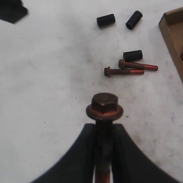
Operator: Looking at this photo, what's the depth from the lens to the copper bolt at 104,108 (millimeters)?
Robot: Looks like 99 mm.
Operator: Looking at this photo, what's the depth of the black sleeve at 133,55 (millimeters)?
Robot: Looks like 360 mm.
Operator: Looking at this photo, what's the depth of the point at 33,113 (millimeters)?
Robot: Looks like 367 mm.
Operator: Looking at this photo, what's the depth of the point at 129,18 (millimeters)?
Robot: Looks like 389 mm.
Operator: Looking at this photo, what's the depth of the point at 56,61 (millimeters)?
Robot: Looks like 381 mm.
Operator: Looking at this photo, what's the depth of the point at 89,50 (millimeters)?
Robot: Looks like 382 mm.
